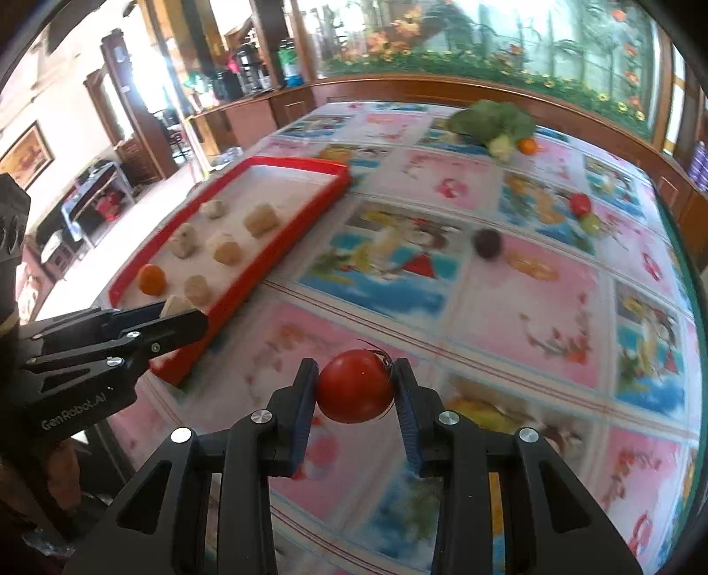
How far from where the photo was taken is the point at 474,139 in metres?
0.338

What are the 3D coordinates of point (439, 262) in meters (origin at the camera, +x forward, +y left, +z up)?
(0.222, -0.074, 0.028)

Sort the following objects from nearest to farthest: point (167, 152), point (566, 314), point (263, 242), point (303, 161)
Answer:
point (566, 314), point (263, 242), point (303, 161), point (167, 152)

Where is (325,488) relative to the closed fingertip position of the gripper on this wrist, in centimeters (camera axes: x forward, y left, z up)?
(0.4, 1.7, -7.9)

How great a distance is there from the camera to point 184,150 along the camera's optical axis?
9.862 feet

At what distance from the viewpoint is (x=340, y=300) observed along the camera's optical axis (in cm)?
21.6

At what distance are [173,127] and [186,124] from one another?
1.995 m

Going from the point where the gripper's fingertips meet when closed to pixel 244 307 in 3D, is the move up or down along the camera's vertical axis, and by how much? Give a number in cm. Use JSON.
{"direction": "up", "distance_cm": 2.6}

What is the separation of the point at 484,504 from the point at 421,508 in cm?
10.9

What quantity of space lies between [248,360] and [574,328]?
0.260 meters

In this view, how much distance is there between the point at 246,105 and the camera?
47.41 inches

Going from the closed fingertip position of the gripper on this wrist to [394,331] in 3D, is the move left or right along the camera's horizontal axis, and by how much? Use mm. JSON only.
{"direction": "right", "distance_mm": 30}

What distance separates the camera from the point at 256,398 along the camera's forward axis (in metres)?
0.176

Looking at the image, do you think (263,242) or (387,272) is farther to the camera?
(263,242)

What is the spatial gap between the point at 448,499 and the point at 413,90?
1358 millimetres

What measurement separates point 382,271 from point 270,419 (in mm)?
172

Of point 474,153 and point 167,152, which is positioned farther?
point 167,152

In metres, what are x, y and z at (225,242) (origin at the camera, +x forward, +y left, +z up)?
(0.242, 0.123, 0.051)

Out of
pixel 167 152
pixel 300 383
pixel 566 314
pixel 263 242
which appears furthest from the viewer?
pixel 167 152

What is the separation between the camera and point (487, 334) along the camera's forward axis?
0.177 m

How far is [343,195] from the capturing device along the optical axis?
30.5 centimetres

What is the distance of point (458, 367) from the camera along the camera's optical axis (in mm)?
168

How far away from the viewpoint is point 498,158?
30.9cm

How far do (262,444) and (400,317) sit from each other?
14.8 centimetres

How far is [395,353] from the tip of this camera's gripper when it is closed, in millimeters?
60

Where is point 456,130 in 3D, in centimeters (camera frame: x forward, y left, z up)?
(35.5, -16.8, 26.3)

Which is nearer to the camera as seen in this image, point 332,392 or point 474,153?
point 332,392
